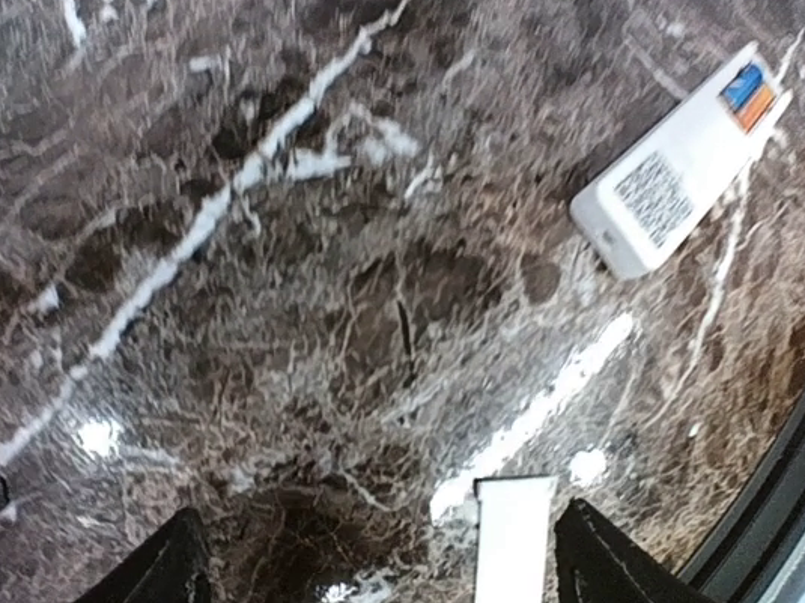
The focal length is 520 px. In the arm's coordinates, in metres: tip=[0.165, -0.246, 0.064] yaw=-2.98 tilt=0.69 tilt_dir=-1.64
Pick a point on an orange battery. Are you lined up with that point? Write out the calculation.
Orange battery: pixel (762, 101)
Going straight down, the gripper lands at: (352, 488)
Error right in the image ≈ 0.185 m
Error up in the image ≈ 0.141 m
Image right, in the arm's axes = (cos(yaw), sin(yaw)) = (cos(-2.98), sin(-2.98)) = (-0.987, -0.161)
Image up, in the arm's axes = (-sin(yaw), cos(yaw)) = (0.161, -0.987)
Move = error right × image right + error up × image up = 0.185 × (-0.987, -0.161) + 0.141 × (0.161, -0.987) = (-0.160, -0.169) m
Target = tip + move = (0.165, -0.246) + (-0.160, -0.169) = (0.005, -0.415) m
Length of the move = √((-0.160)² + (-0.169)²) = 0.233 m
Lined up (within 0.02 m)? 0.233 ≥ 0.02, so no
